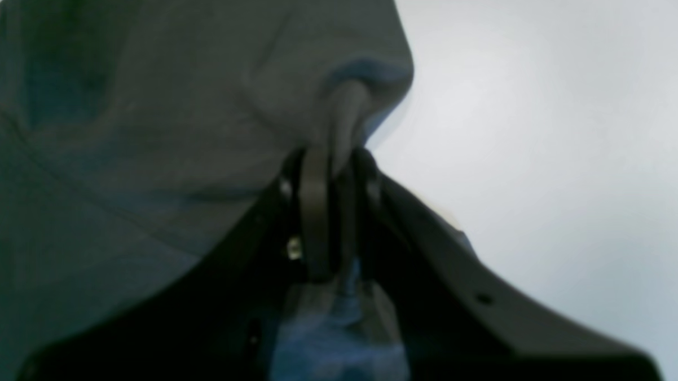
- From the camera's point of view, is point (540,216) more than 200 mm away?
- no
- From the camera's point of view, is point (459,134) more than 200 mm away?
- no
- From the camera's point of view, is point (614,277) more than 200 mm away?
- no
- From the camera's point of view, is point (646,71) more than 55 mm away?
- yes
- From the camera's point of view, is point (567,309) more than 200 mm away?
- no
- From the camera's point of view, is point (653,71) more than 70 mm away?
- yes
